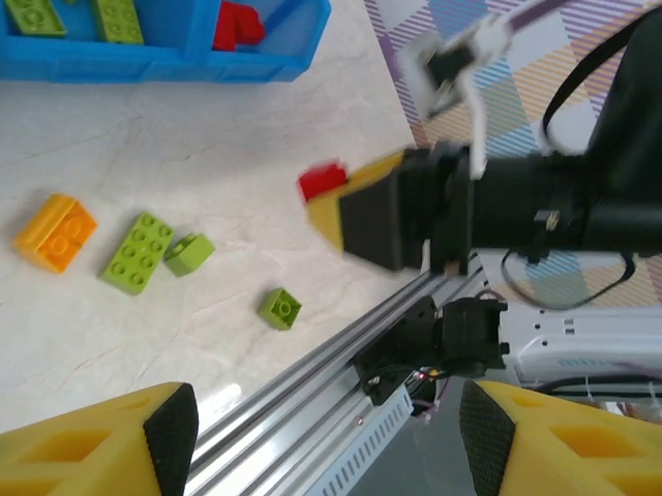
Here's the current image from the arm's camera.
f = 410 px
1. In pixel coordinates, is x of the small lime brick at pixel (279,309) minus x of the longer green lego at pixel (129,271) negative or positive?
positive
2. In the horizontal range covered by the small lime brick at pixel (279,309) and the orange lego at pixel (60,227), is the small lime brick at pixel (279,309) at the right or left end?
right
3. Which side border of the image, left or right, has more space between it and the blue bin at pixel (178,28)?
right
